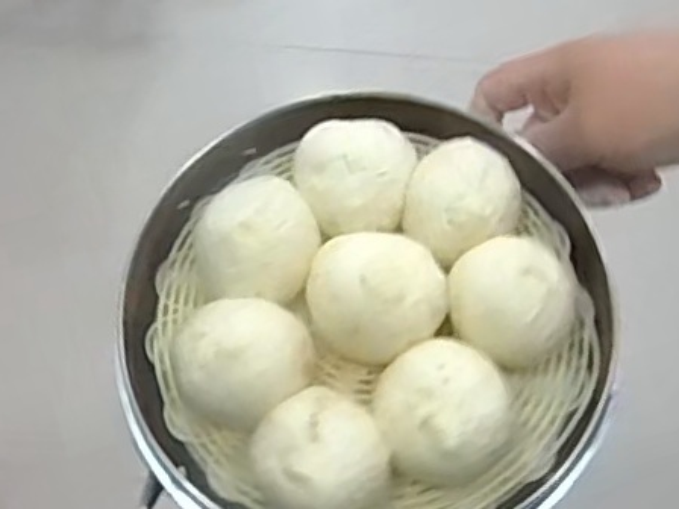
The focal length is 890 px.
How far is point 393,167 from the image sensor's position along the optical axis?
355 mm

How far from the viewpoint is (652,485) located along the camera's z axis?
130.6 cm

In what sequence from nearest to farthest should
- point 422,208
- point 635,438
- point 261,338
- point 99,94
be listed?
point 261,338 → point 422,208 → point 635,438 → point 99,94

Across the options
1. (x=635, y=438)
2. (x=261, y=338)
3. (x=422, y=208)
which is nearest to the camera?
(x=261, y=338)

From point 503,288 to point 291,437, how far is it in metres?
0.09

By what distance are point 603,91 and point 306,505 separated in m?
0.20

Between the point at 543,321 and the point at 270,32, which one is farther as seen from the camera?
the point at 270,32

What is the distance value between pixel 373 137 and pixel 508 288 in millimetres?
83

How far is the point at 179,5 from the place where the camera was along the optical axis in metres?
1.65

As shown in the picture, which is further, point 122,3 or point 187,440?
point 122,3

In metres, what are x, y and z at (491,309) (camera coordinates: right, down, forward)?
(0.056, 0.020, 0.326)

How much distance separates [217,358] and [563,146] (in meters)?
0.17

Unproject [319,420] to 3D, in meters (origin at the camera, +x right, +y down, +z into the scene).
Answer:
(-0.007, 0.058, 0.311)

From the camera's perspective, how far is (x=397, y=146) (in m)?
0.36

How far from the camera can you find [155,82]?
1.64m

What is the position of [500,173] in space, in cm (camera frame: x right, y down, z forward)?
(6.4, -3.2, 35.1)

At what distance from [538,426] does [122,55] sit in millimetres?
1475

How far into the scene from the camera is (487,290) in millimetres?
328

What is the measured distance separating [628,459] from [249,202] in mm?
1130

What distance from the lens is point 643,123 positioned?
349 millimetres

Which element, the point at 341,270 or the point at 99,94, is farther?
the point at 99,94

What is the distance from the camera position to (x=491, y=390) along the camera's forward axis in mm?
318

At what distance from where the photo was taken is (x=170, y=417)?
34.5cm
